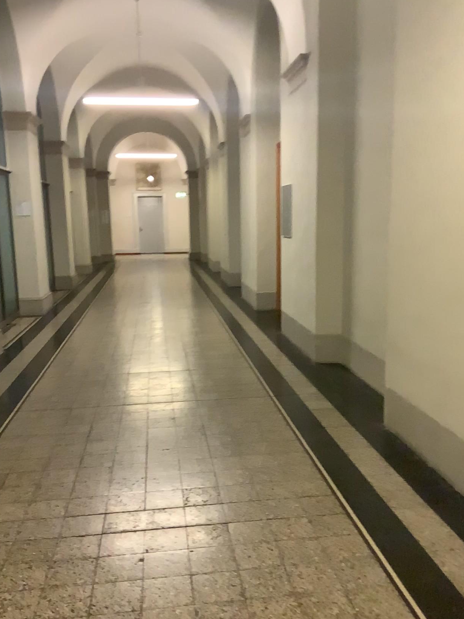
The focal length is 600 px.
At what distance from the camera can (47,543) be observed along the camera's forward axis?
2.75m

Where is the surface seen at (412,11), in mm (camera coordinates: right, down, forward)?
(1058, -1744, 3549)

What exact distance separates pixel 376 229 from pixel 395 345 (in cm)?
125

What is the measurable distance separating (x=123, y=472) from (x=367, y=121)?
3285mm

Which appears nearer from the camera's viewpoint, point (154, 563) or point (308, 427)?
point (154, 563)

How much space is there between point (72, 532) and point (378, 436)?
2.10 m

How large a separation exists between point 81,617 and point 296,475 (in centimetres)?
154

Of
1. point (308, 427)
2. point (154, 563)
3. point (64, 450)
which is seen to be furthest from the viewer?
point (308, 427)

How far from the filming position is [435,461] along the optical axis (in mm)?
3486

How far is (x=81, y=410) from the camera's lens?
15.1 ft

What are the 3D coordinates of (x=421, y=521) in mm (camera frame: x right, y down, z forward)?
(911, 1019, 2876)

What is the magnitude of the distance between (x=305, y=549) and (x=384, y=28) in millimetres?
3394

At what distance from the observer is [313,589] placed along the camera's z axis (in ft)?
7.81

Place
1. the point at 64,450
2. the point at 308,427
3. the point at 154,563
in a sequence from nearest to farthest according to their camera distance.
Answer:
the point at 154,563, the point at 64,450, the point at 308,427

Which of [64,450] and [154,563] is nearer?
[154,563]

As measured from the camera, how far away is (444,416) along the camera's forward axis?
3.37 meters

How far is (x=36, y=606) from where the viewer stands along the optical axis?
2302mm

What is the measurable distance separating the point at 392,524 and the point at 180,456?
1.41 m

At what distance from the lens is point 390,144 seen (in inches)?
178

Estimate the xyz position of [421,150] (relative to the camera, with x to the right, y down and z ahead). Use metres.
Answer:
(1.10, -0.92, 3.50)

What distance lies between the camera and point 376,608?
7.38 ft

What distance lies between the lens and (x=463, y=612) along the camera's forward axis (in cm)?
222
